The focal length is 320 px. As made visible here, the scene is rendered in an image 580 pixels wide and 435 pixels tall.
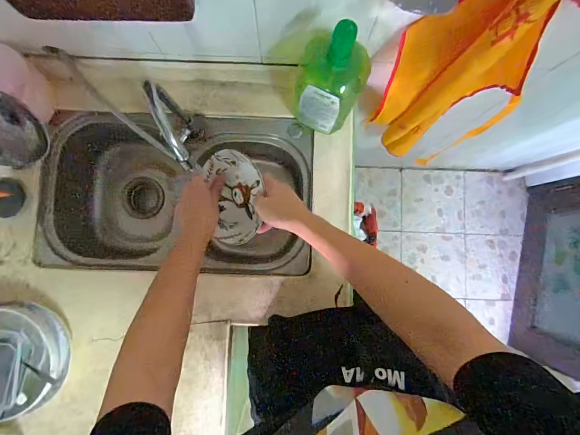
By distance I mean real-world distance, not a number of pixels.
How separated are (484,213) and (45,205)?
5.474ft

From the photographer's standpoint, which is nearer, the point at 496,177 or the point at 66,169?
the point at 66,169

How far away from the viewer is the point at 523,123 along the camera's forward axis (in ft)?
4.41

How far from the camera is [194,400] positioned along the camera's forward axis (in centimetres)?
67.3

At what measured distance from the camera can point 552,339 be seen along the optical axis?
1292 mm

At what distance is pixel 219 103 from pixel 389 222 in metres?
1.03

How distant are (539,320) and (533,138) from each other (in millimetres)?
758

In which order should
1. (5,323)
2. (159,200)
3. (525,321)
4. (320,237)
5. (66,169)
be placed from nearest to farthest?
(320,237)
(5,323)
(66,169)
(159,200)
(525,321)

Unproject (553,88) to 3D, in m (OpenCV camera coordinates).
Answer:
(0.990, -0.486, 1.207)

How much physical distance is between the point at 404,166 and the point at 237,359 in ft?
3.65

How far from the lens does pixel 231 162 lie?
1.947 ft

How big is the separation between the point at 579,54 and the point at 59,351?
1729mm

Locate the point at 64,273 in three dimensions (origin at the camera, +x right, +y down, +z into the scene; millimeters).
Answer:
(-506, 126, 722)

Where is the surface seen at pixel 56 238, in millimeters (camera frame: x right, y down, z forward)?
(-519, 47, 714)

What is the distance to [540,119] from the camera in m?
1.29

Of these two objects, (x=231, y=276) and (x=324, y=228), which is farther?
(x=231, y=276)

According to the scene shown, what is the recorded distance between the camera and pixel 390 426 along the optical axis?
279mm

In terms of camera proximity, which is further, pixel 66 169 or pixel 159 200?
pixel 159 200

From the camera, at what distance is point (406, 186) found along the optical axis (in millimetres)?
1503

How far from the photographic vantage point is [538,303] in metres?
1.34

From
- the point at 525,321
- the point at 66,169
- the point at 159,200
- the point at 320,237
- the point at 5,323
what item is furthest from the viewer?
the point at 525,321

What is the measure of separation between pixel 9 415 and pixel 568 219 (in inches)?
66.46

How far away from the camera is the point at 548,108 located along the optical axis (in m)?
1.25
